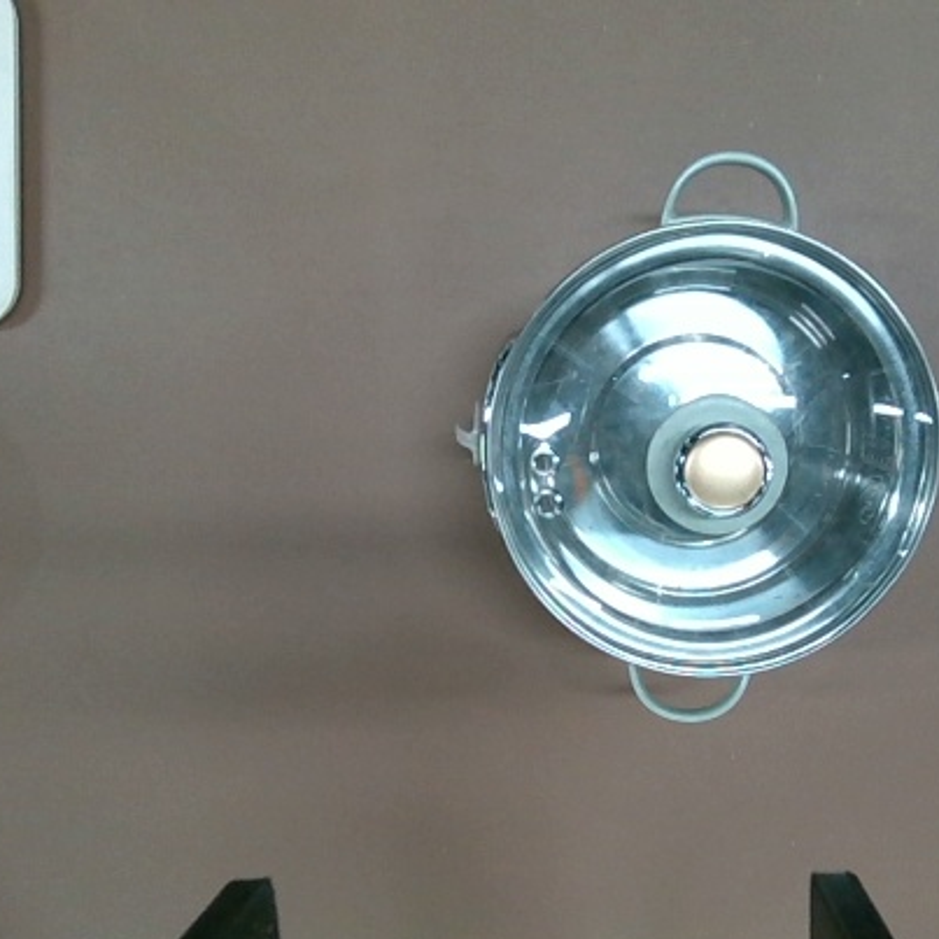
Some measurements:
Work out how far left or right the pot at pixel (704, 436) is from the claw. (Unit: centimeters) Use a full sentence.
The lateral move that lines the hand up with the pot at pixel (704, 436) is 6.1 centimeters to the right.
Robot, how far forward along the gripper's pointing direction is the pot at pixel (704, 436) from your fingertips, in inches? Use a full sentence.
The fingertips would come level with the pot at pixel (704, 436) after a forward move of 11.0 inches.
